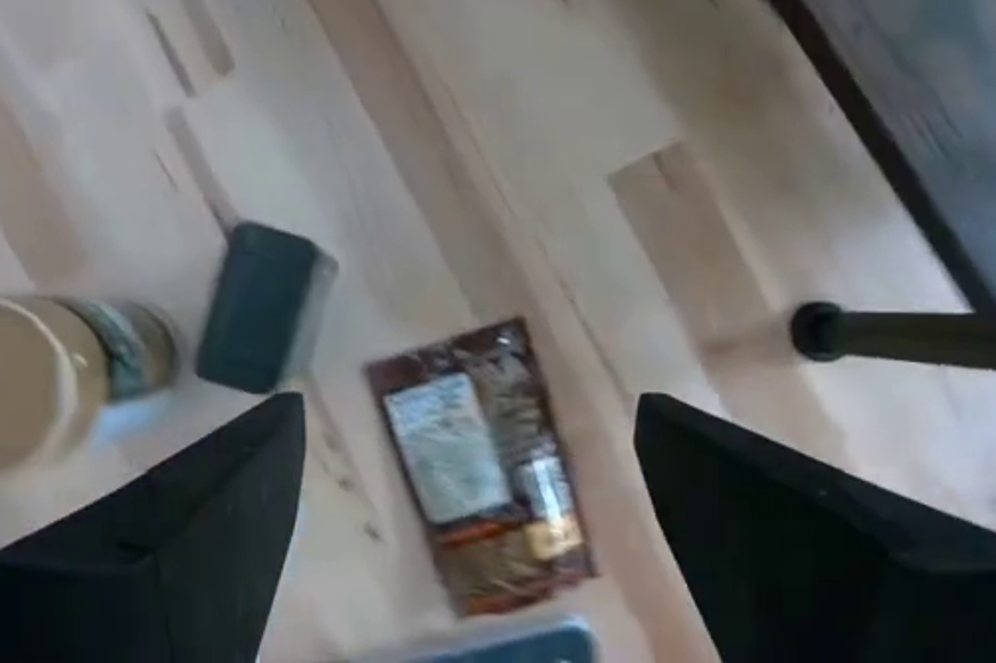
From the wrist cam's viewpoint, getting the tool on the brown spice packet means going down.
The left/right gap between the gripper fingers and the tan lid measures 13.4 centimetres left.
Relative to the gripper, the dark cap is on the left.
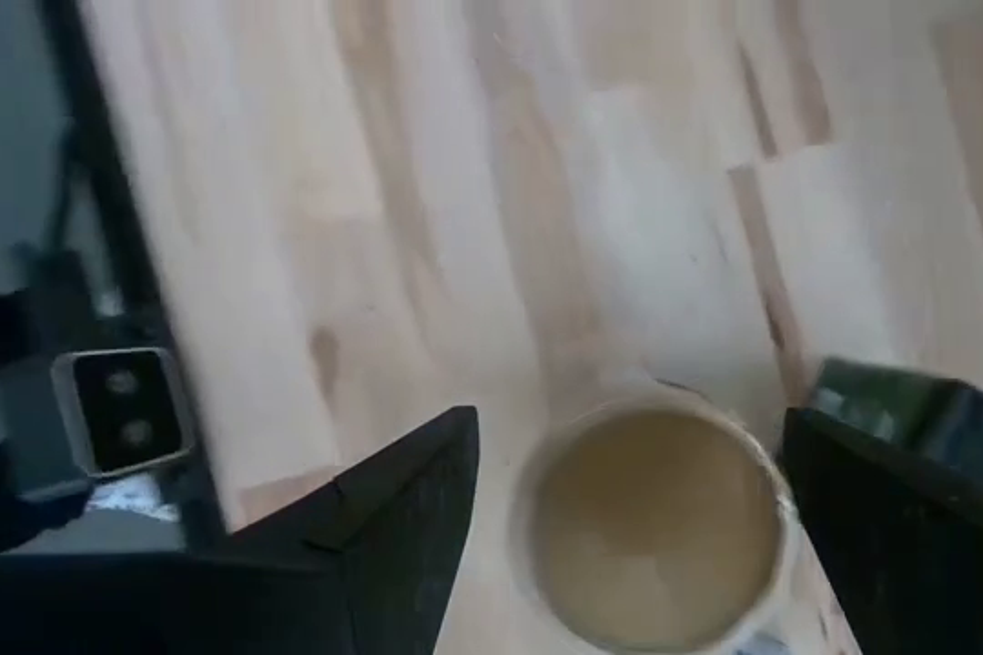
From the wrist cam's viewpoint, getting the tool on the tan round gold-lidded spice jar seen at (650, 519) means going down.
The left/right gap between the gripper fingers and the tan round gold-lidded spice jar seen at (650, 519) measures 0.5 centimetres right.
